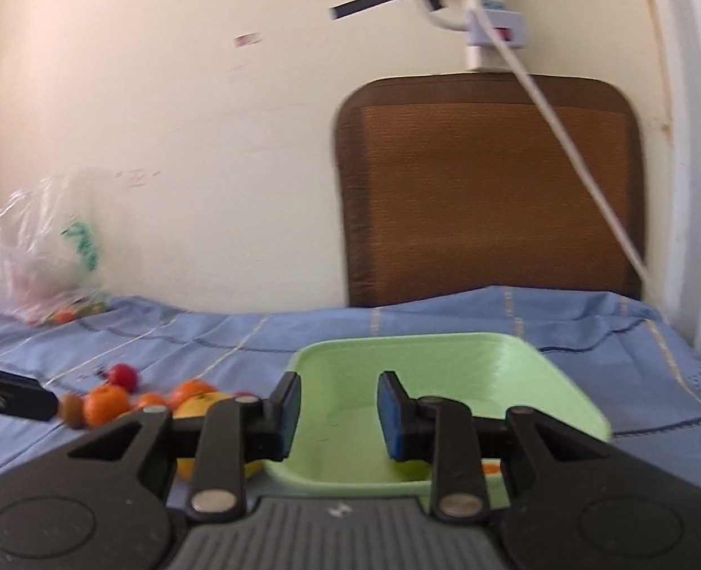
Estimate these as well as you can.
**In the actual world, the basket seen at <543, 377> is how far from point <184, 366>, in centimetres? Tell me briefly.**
The estimated distance from point <184, 366> to the basket seen at <543, 377> is 34 centimetres.

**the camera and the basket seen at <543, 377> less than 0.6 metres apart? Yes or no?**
yes

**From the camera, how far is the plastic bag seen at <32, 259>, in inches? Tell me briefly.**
The range from the camera to the plastic bag seen at <32, 259> is 21 inches.

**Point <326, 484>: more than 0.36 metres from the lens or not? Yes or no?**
no

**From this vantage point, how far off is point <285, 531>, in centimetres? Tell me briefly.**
From where the picture was taken, point <285, 531> is about 5 centimetres away.

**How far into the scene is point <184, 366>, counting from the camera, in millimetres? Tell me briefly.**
Point <184, 366> sits 406 millimetres from the camera.

